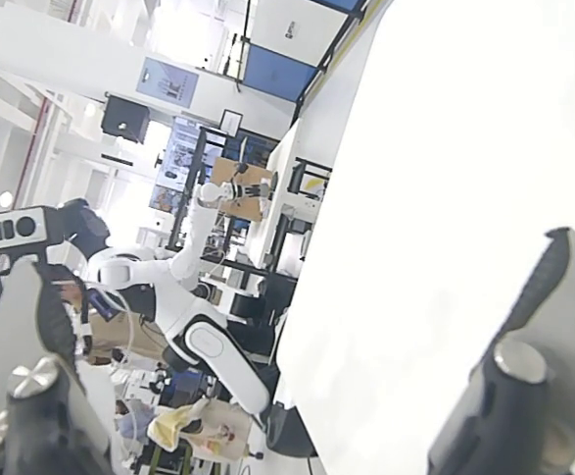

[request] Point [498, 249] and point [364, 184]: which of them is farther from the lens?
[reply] Of point [498, 249] and point [364, 184], the camera is farther from point [364, 184].
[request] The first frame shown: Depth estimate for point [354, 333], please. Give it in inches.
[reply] Relative to the camera, point [354, 333] sits at a depth of 17.9 inches.
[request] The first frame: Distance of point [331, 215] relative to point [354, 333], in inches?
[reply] The distance separating point [354, 333] and point [331, 215] is roughly 9.7 inches.
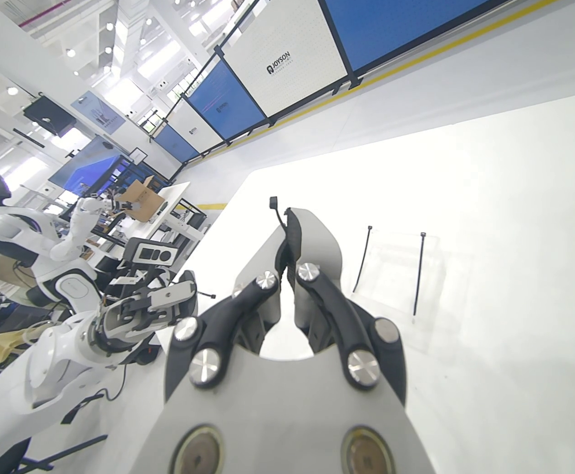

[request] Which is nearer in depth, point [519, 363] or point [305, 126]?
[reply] Checking point [519, 363] against point [305, 126], the one with less depth is point [519, 363].
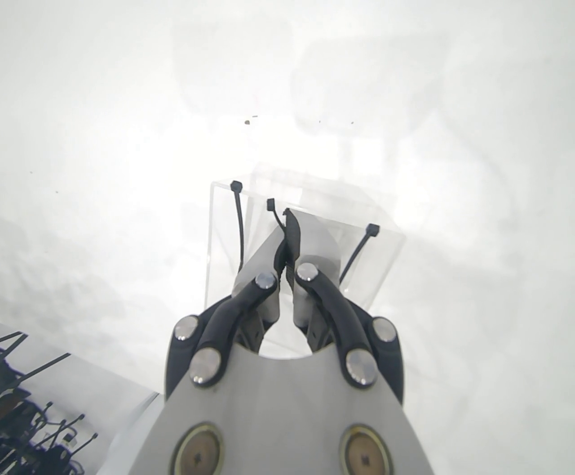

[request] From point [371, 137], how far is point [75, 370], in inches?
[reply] The 3D distance between point [371, 137] and point [75, 370] comes to 136.5 inches.
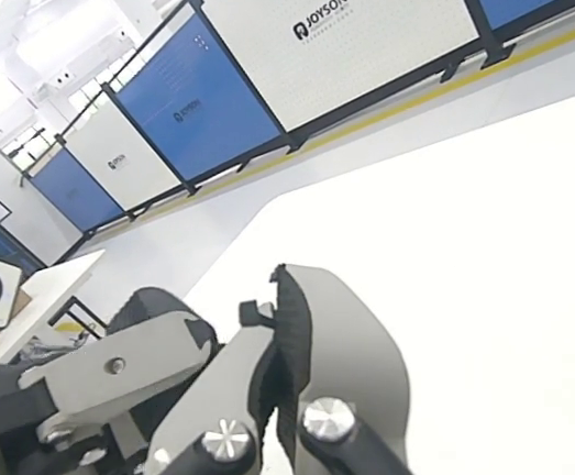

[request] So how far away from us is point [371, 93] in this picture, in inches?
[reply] In this image, the depth of point [371, 93] is roughly 107.3 inches.
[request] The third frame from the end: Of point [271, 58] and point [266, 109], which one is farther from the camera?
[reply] Checking point [266, 109] against point [271, 58], the farther from the camera turns out to be point [266, 109].
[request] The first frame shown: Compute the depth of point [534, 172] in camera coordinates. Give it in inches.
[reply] The estimated depth of point [534, 172] from the camera is 9.3 inches.
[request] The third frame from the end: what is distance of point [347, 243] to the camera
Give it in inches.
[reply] Point [347, 243] sits 13.2 inches from the camera.
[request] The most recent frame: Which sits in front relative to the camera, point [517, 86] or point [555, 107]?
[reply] In the depth comparison of point [517, 86] and point [555, 107], the closer one is point [555, 107].
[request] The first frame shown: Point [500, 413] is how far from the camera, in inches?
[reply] Looking through the camera, point [500, 413] is about 2.6 inches away.
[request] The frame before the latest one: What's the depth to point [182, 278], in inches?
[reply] The camera's distance to point [182, 278] comes out to 7.3 inches.
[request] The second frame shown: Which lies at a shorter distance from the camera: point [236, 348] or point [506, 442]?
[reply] Between point [236, 348] and point [506, 442], the one that comes first in depth is point [236, 348].
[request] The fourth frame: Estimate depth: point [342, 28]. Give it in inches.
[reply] The camera sees point [342, 28] at a depth of 101.3 inches.
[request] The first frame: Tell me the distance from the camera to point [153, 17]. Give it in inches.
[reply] By my estimate, point [153, 17] is 197.0 inches from the camera.
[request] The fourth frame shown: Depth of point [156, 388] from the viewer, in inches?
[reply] Along the camera's viewing axis, point [156, 388] is 5.6 inches out.
